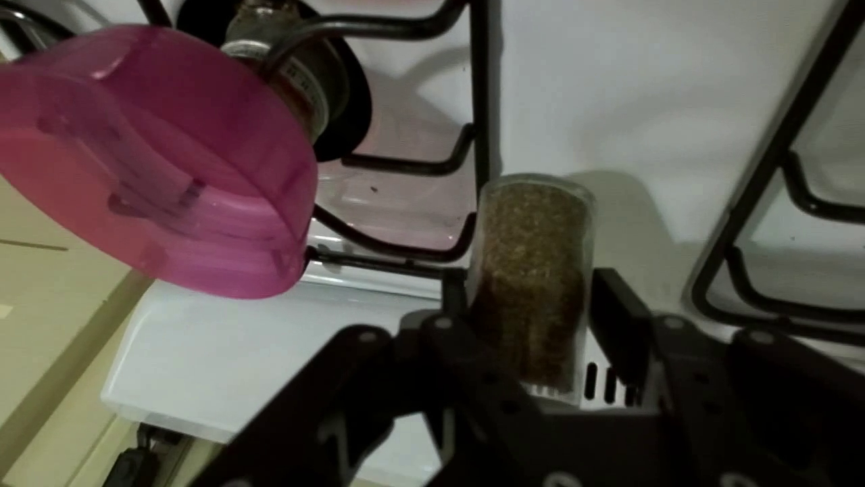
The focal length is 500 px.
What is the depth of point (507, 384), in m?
0.094
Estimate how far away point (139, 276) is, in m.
0.477
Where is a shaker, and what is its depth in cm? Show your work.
Position in the image: (531, 270)
Opposite edges: (465, 282), (590, 291)
Apparent size = sqrt((590 - 465)^2 + (291 - 282)^2) = 125 px
Actual size: about 3.7 cm
Distance from the camera = focal length * actual size / apparent size = 500 * 3.7 / 125 = 14.8 cm
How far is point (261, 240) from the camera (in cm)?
23.8
